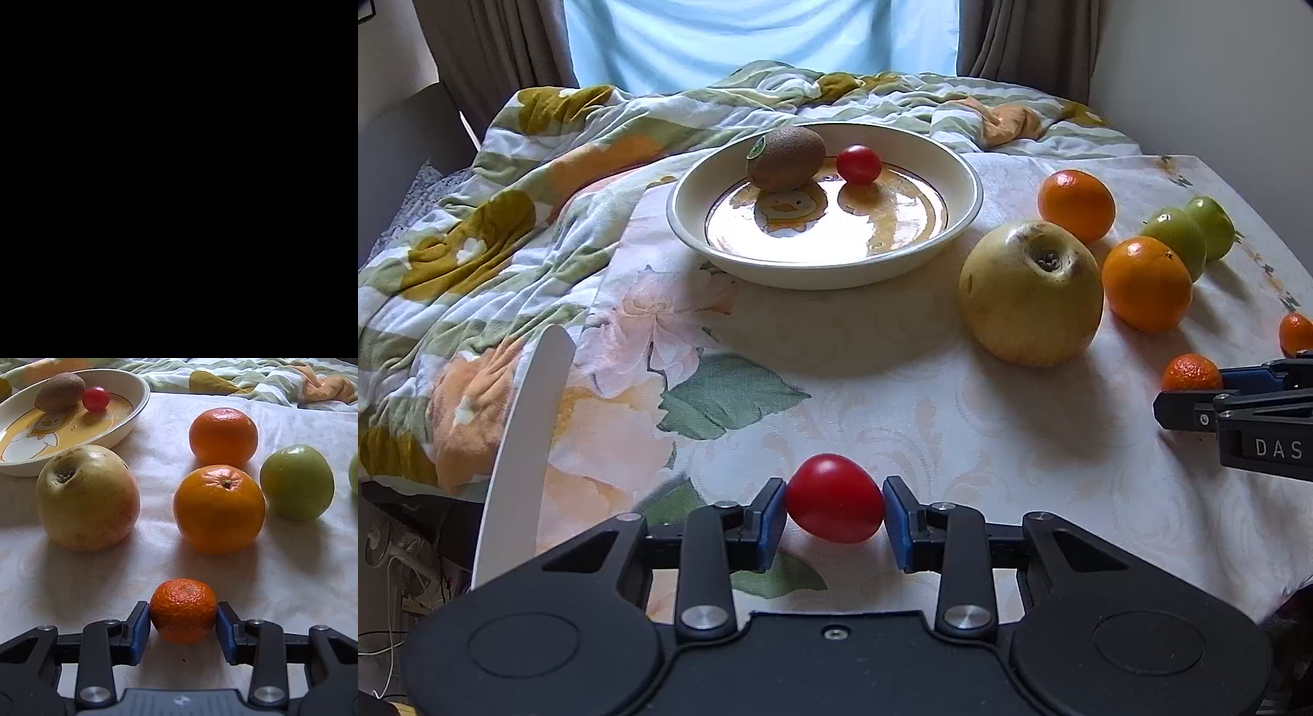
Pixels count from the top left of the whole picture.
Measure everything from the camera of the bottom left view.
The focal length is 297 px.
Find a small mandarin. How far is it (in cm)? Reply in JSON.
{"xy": [183, 610], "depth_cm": 12.4}
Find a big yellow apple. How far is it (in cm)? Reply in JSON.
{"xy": [88, 497], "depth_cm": 15.6}
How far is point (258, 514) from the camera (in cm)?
16.7
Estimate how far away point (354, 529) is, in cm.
19.6
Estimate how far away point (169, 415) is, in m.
0.291
